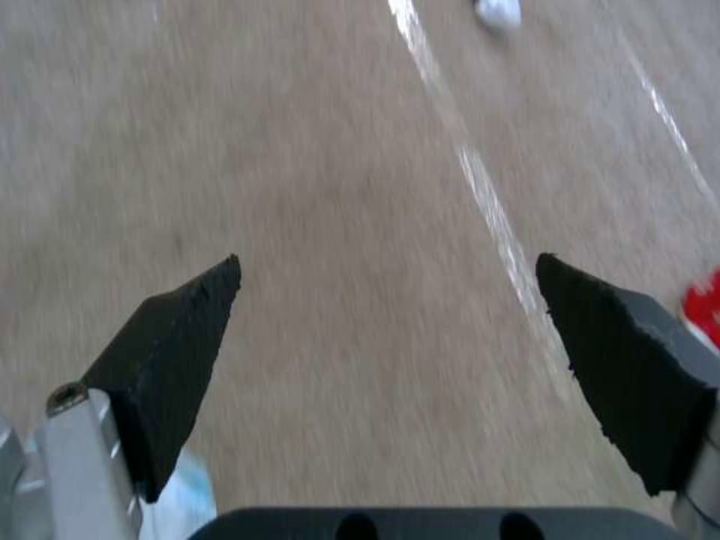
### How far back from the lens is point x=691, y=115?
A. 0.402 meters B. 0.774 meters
B. 0.774 meters

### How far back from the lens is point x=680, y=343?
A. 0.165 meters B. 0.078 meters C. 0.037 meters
B. 0.078 meters

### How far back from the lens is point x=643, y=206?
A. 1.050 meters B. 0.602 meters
B. 0.602 meters

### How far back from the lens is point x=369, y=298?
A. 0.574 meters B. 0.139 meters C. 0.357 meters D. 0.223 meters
C. 0.357 meters

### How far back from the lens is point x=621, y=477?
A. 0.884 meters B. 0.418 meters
B. 0.418 meters

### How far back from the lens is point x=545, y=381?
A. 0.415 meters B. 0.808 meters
A. 0.415 meters

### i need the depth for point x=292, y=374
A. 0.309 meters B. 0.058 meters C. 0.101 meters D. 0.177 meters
A. 0.309 meters

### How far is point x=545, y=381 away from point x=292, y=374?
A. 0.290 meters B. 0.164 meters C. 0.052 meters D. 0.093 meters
A. 0.290 meters

